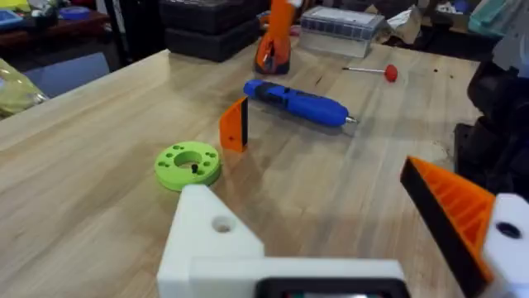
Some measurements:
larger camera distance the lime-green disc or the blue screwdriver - The blue screwdriver
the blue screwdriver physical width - 42 millimeters
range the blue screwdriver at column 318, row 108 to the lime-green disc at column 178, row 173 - 255 millimeters
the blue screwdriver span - 216 millimeters
